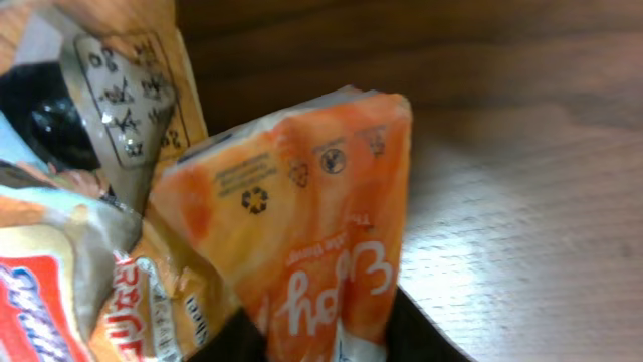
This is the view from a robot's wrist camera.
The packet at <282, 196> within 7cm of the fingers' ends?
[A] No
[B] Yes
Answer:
[B]
